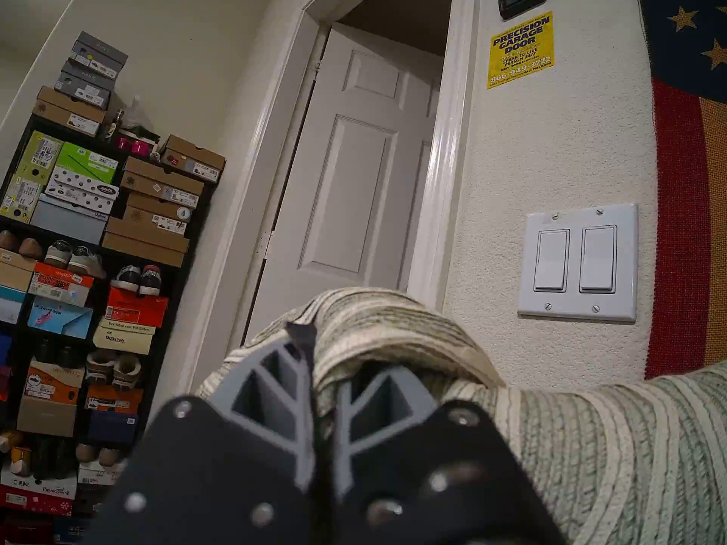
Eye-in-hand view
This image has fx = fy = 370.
To fit around one of the light switches, the fingers should spread 111 millimetres.
